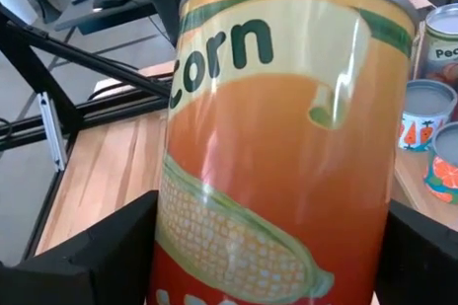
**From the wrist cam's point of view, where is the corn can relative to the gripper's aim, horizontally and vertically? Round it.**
Right by 0 cm and up by 3 cm

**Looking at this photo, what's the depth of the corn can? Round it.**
Roughly 7 cm

